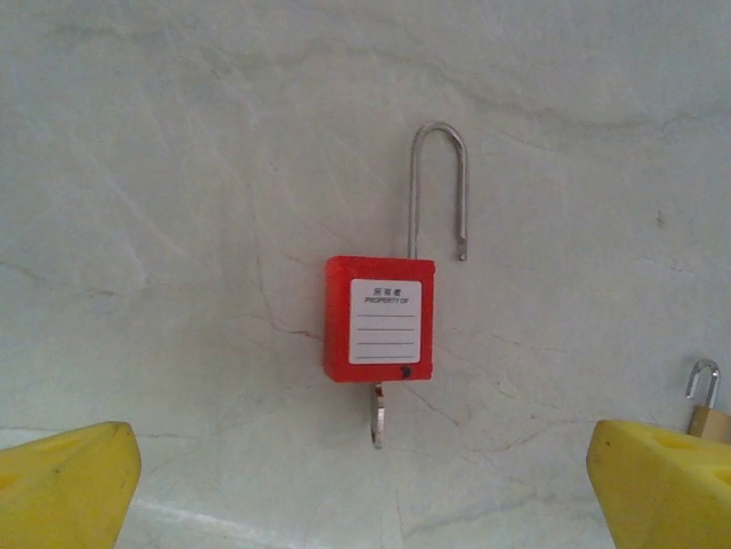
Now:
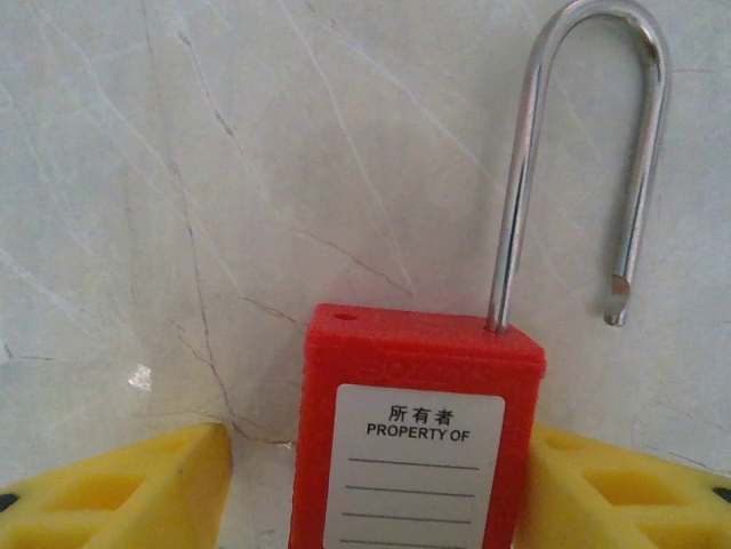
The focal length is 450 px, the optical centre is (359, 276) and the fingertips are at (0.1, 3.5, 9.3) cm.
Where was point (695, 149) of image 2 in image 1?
[480, 185]
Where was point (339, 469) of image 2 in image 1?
[354, 321]
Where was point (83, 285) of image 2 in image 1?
[195, 244]
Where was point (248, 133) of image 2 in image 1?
[284, 170]
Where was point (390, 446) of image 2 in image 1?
[376, 308]
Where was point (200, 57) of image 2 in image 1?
[263, 135]
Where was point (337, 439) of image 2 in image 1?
[352, 306]
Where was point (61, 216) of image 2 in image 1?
[187, 207]
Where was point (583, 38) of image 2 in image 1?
[430, 138]
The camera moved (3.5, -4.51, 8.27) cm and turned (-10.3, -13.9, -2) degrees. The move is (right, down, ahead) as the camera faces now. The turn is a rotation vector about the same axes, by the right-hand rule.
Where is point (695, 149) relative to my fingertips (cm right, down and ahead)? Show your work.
Match in image 1: (480, 185)
Lens distortion: small
Without the rotation = (480, 185) rotated by (10.3, 13.9, 2) degrees = (625, 88)
Shift in x = 625 − 695 = -70 px
Pixels from centre = 625 − 359 = 266 px
Depth = (focal length × move right − pixels from centre × move ahead) / shift = (450 × 3.5 − 266 × 8.27) / (-70) = (1575 − 2199.82) / (-70) = -624.82 / (-70) = 8.9 cm
Right of the camera = (x − centre x) × depth / focal length = (695 − 359) × 8.9 / 450 = 6.6 cm
Down from the camera = (y − centre y) × depth / focal length = (149 − 276) × 8.9 / 450 = -2.5 cm
Offset = (right, down, depth) − fingertips = (6.6, -2.5, 8.9) − (0.1, 3.5, 9.3) = (6.5, -6.0, -0.4) cm
Between the fingers? no
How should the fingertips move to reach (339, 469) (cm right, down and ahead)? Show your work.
Match in image 1: (354, 321)
Lens distortion: small
Without the rotation = (354, 321) rotated by (10.3, 13.9, 2) degrees = (465, 241)
Shift in y = 241 − 469 = -228 px
Pixels from centre = 241 − 276 = -35 px
Depth = (focal length × move down − pixels from centre × move ahead) / shift = (450 × (-4.51) − (-35) × 8.27) / (-228) = (-2029.5 − (-289.45)) / (-228) = -1740.05 / (-228) = 7.6 cm
Right of the camera = (x − centre x) × depth / focal length = (339 − 359) × 7.6 / 450 = -0.3 cm
Down from the camera = (y − centre y) × depth / focal length = (469 − 276) × 7.6 / 450 = 3.3 cm
Offset = (right, down, depth) − fingertips = (-0.3, 3.3, 7.6) − (0.1, 3.5, 9.3) = (-0.4, -0.2, -1.7) cm
Between the fingers? yes
